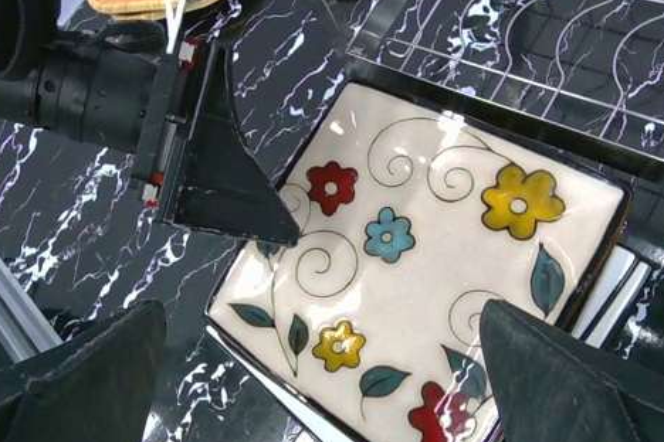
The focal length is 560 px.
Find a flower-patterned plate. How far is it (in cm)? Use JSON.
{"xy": [427, 214], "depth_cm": 36.7}
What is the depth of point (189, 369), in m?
0.459
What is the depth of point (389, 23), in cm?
49.9
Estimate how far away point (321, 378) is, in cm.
35.7
